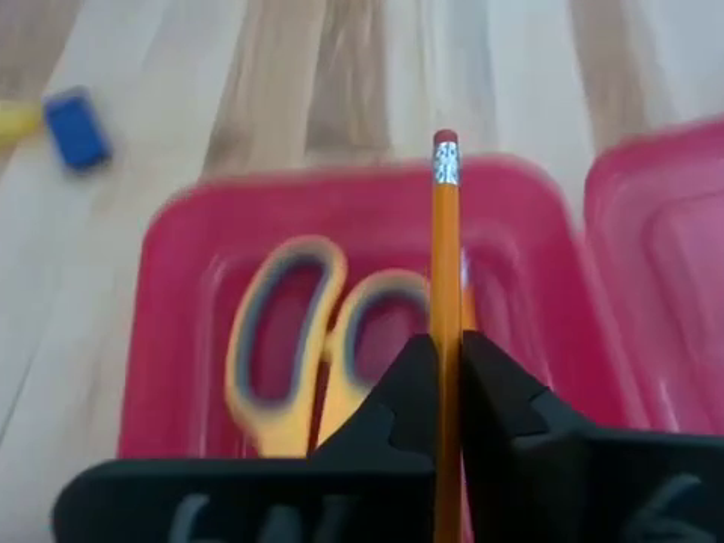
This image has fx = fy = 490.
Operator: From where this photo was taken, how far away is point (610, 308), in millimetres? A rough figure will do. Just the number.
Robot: 158
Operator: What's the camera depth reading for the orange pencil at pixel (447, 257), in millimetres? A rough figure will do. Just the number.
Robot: 106
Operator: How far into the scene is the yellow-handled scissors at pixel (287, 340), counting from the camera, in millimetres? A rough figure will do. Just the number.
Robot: 178
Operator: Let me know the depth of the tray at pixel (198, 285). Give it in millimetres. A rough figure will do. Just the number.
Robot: 185
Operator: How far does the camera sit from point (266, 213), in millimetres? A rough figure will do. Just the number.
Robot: 183
